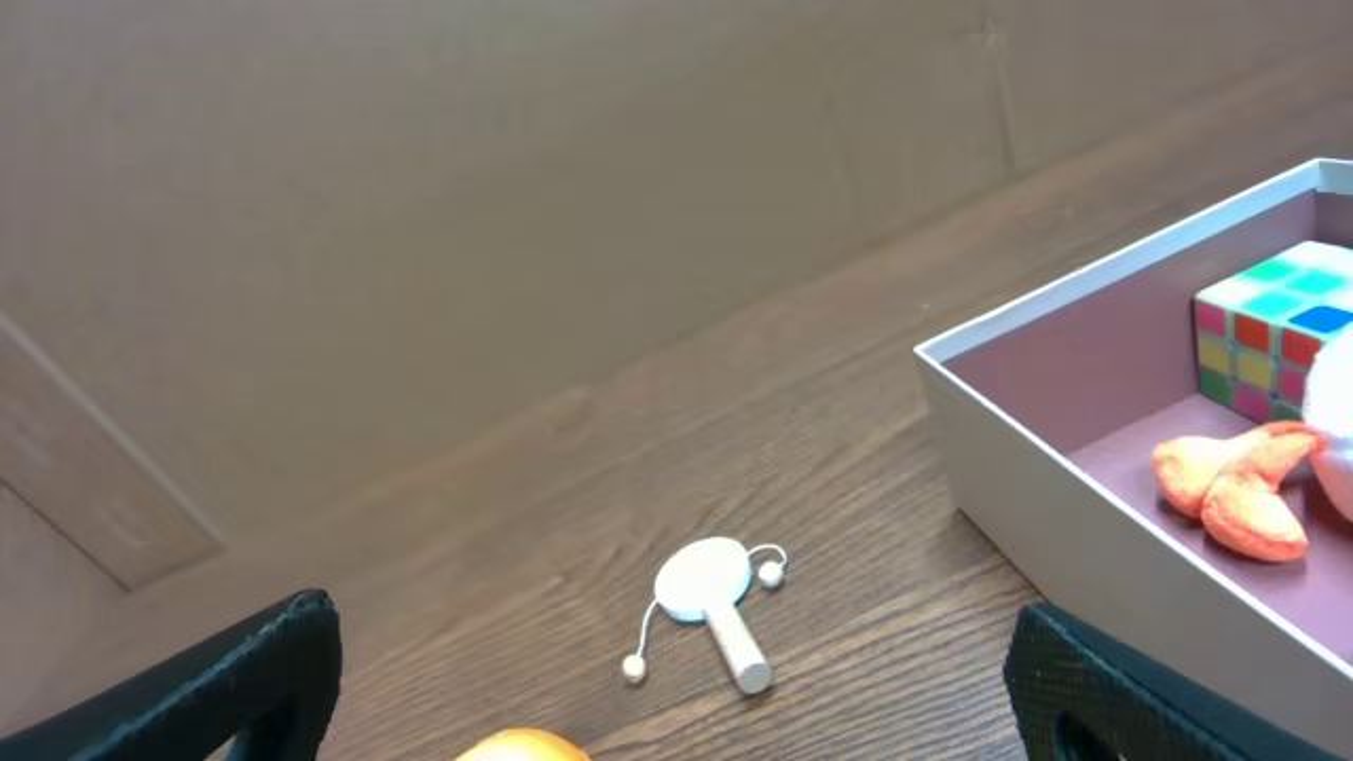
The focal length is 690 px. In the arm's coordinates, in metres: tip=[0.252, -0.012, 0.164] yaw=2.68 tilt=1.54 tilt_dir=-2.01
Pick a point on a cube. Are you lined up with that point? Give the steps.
Cube: at (1275, 309)
Going straight down, the gripper lands: below the picture
Gap right in the picture ≈ 0.212 m
Gap up in the picture ≈ 0.189 m
Picture right, in the arm's axes = (cos(yaw), sin(yaw)) = (cos(2.68), sin(2.68)) = (-0.895, 0.445)
Picture up, in the arm's axes = (-sin(yaw), cos(yaw)) = (-0.445, -0.895)
Move = gap right × picture right + gap up × picture up = 0.212 × (-0.895, 0.445) + 0.189 × (-0.445, -0.895) = (-0.274, -0.075) m
New position = tip + move = (0.252, -0.012) + (-0.274, -0.075) = (-0.022, -0.087) m
Length of the move = √((-0.274)² + (-0.075)²) = 0.284 m
Lined up (within 0.02 m)? 0.284 ≥ 0.02, so no
